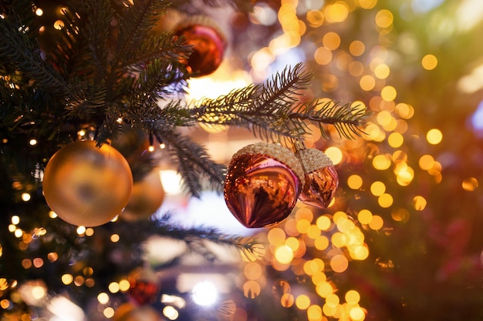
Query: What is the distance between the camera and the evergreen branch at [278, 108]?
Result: I'd estimate 51.3 centimetres.
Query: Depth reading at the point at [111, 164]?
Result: Roughly 52.2 centimetres.
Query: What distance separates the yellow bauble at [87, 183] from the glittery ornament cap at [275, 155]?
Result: approx 16.2 centimetres
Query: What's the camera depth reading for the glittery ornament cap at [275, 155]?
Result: Looks like 48.4 centimetres.
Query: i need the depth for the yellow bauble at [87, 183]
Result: Roughly 51.0 centimetres.
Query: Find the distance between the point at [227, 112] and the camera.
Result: Roughly 51.6 centimetres from the viewpoint.
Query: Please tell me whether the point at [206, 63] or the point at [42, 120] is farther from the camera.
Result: The point at [206, 63] is deeper.
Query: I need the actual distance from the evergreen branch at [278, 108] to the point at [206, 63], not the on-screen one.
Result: Somewhere around 19.7 centimetres.
